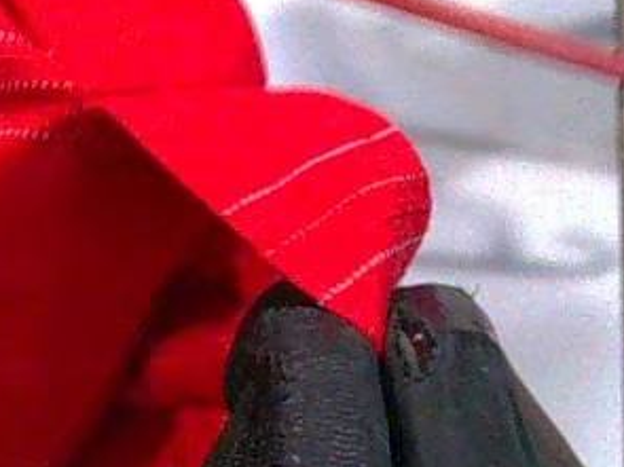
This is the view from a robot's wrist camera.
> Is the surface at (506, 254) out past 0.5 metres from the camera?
no
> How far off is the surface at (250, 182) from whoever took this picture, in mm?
approx. 86 millimetres
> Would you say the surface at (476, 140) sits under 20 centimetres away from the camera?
no
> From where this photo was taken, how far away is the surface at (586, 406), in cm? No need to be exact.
approx. 24 centimetres
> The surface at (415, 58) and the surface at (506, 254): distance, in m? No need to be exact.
approx. 0.09 metres
